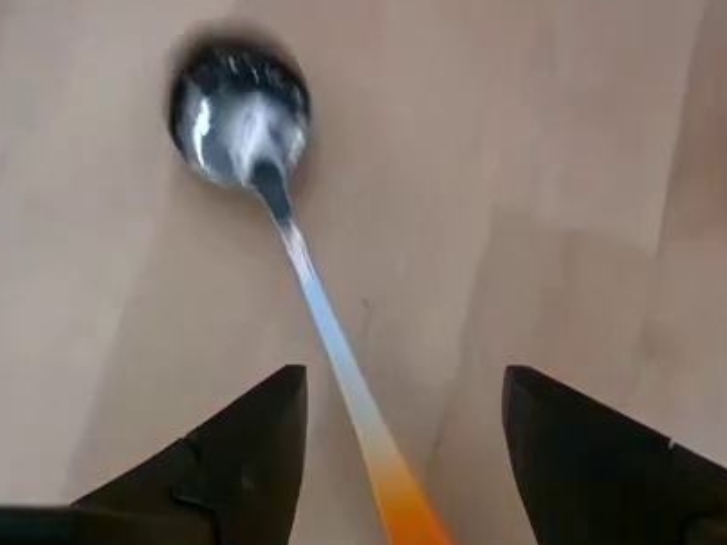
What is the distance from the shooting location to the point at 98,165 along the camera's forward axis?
171mm

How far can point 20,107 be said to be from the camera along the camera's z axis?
175 mm

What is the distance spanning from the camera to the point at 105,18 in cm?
18.3

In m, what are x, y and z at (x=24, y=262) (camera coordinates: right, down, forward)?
(-0.098, -0.003, 0.163)

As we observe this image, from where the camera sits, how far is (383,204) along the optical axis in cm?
17.0

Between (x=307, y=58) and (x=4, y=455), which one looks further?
(x=307, y=58)

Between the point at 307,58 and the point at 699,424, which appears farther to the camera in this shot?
the point at 307,58

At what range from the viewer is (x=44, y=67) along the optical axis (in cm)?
17.8

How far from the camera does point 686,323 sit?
6.45 inches

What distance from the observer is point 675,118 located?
0.179 metres

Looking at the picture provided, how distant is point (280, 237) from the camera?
16.7 cm

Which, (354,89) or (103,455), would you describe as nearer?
(103,455)

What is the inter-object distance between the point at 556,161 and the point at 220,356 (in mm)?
112

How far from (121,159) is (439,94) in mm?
97

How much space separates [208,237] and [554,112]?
0.109 meters

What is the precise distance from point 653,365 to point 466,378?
2.01 inches

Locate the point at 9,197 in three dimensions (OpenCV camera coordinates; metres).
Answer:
(-0.105, -0.022, 0.168)

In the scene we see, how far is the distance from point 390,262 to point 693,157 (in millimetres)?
95

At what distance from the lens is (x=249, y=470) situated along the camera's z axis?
6.6cm

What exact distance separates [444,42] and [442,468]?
0.414 ft

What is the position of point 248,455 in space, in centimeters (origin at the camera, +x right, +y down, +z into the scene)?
(-1.4, 2.1, 6.7)
